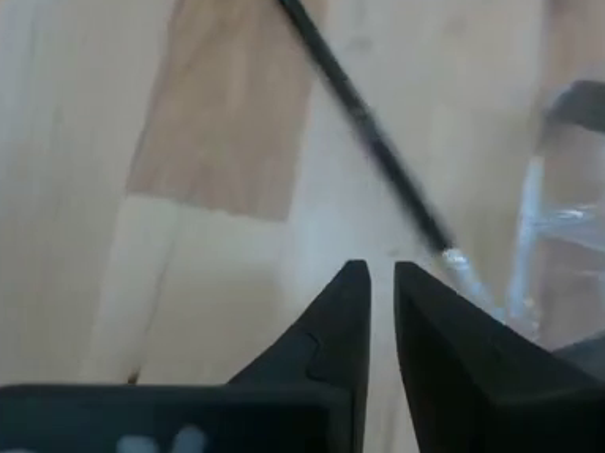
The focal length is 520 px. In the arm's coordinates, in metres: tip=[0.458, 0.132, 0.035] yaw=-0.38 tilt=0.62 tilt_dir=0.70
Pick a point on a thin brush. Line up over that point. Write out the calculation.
Thin brush: at (436, 237)
Going straight down, the gripper lands at: (320, 278)
Gap right in the picture ≈ 0.039 m
Gap up in the picture ≈ 0.012 m
Picture right, in the arm's axes = (cos(yaw), sin(yaw)) = (cos(-0.38), sin(-0.38)) = (0.929, -0.371)
Picture up, in the arm's axes = (-sin(yaw), cos(yaw)) = (0.371, 0.929)
Move = gap right × picture right + gap up × picture up = 0.039 × (0.929, -0.371) + 0.012 × (0.371, 0.929) = (0.041, -0.003) m
Target = tip + move = (0.458, 0.132) + (0.041, -0.003) = (0.499, 0.129) m
Distance to move = √(0.041² + (-0.003)²) = 0.041 m
Lined up before moving (within 0.02 m)? 0.041 ≥ 0.02, so no
